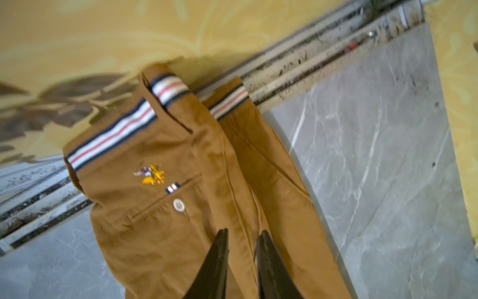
the brown cloth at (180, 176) sideways distance from gripper: 7cm to the left.
forward reach from the jaw tips to the brown cloth: 9cm.
